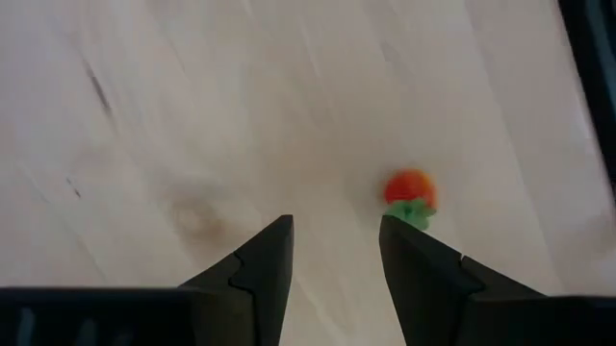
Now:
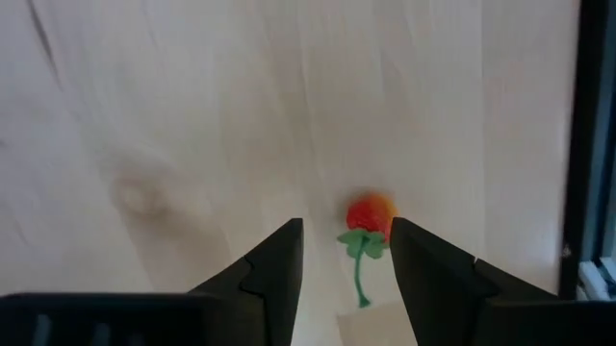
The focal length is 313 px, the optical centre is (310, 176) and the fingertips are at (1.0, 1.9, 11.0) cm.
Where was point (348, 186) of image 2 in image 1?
[381, 170]
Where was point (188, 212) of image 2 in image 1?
[238, 222]
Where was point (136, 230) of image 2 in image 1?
[194, 247]
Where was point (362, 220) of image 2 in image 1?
[401, 191]
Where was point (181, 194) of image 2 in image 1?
[228, 206]
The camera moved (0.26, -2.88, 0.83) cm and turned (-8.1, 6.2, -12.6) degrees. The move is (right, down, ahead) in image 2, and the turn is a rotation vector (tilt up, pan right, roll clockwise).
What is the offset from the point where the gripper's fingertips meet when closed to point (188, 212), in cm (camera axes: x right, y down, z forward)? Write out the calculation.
In image 1: (238, 222)
Lens distortion: small
With the camera's turn undone = (238, 222) rotated by (8.1, -6.2, 12.6) degrees = (198, 158)
Shift in y = 158 - 212 = -54 px
Pixels from centre = 158 - 176 = -18 px
Depth = (focal length · move down - pixels from centre · move ahead) / shift = (313 · (-2.88) - (-18) · 0.83) / (-54) = (-901.44 - (-14.94)) / (-54) = -886.5 / (-54) = 16.4 cm
Right of the camera = (x - centre x) · depth / focal length = (188 - 310) · 16.4 / 313 = -6.4 cm
Down from the camera = (y - centre y) · depth / focal length = (212 - 176) · 16.4 / 313 = 1.9 cm
From the fingertips = (right, down, depth) - fingertips = (-6.4, 1.9, 16.4) - (1.0, 1.9, 11.0) = (-7.4, 0.0, 5.4) cm
Between the fingers? no
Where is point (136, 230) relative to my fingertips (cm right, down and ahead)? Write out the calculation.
In image 1: (194, 247)
Lens distortion: small
With the camera's turn undone = (194, 247) rotated by (8.1, -6.2, 12.6) degrees = (148, 173)
Shift in y = 173 - 230 = -57 px
Pixels from centre = 173 - 176 = -3 px
Depth = (focal length · move down - pixels from centre · move ahead) / shift = (313 · (-2.88) - (-3) · 0.83) / (-57) = (-901.44 - (-2.49)) / (-57) = -898.95 / (-57) = 15.8 cm
Right of the camera = (x - centre x) · depth / focal length = (136 - 310) · 15.8 / 313 = -8.8 cm
Down from the camera = (y - centre y) · depth / focal length = (230 - 176) · 15.8 / 313 = 2.7 cm
From the fingertips = (right, down, depth) - fingertips = (-8.8, 2.7, 15.8) - (1.0, 1.9, 11.0) = (-9.8, 0.8, 4.8) cm
Between the fingers? no
